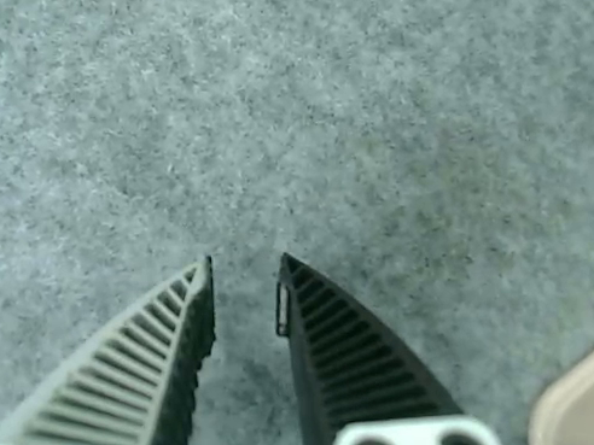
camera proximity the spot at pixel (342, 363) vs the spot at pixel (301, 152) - the spot at pixel (342, 363)
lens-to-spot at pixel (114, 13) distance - 0.148 m
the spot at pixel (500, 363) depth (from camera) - 0.158 m
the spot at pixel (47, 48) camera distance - 0.144 m
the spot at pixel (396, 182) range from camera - 0.158 m
